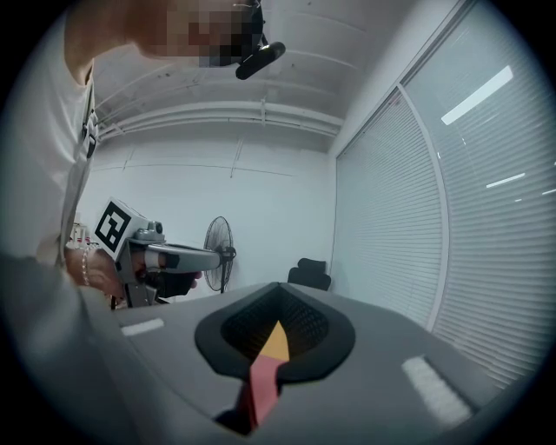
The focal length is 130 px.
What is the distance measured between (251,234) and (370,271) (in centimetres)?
133.9

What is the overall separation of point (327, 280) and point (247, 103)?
222.7 cm

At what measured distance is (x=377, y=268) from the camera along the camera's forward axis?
0.723 metres

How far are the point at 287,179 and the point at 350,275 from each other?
4.552 feet

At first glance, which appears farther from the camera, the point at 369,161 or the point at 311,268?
the point at 311,268

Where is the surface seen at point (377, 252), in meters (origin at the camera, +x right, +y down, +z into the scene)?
(0.662, 0.223, 0.751)

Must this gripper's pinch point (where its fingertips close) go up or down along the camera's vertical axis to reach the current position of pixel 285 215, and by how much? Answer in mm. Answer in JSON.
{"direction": "up", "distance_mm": 98}

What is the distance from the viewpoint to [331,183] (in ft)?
5.360

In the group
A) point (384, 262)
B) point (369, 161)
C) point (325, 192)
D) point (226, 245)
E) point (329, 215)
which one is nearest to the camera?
point (384, 262)

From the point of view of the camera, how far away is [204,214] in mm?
1657

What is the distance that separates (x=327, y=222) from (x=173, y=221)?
2.169 m

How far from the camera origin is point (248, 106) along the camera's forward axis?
4.133 feet

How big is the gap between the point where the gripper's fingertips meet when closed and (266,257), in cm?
158.5

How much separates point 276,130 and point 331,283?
2.285 m

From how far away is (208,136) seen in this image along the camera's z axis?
180.7 cm

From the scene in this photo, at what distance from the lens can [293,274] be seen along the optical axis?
1.547 meters

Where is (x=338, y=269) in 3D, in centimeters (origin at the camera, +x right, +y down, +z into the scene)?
(59.8, 51.2, 121.5)

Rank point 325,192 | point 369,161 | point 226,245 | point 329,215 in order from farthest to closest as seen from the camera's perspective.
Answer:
point 325,192, point 329,215, point 226,245, point 369,161

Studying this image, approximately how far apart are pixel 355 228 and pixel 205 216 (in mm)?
1785

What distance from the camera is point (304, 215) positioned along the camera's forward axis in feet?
5.604

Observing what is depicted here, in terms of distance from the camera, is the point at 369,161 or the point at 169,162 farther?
the point at 169,162

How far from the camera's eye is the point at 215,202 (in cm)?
168.3

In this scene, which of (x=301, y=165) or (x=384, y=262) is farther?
(x=301, y=165)

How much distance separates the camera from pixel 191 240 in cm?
160.0

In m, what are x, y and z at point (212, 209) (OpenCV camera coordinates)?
(-0.913, -0.142, 1.670)

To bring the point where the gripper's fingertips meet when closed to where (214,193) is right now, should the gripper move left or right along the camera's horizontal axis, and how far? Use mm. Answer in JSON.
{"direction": "left", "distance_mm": 902}

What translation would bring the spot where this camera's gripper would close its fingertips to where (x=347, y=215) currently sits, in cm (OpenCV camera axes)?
(68.0, -9.5, 109.4)
